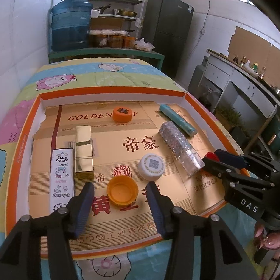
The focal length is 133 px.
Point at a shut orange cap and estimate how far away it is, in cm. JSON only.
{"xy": [122, 114], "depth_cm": 18.9}
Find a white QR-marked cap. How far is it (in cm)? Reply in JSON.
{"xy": [151, 167], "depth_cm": 13.9}
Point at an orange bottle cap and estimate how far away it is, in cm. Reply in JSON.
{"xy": [123, 190], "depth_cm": 12.6}
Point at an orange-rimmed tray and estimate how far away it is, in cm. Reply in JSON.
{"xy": [21, 150], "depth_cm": 12.0}
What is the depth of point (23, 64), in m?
0.271
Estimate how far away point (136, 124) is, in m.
0.195
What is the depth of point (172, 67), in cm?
174.5
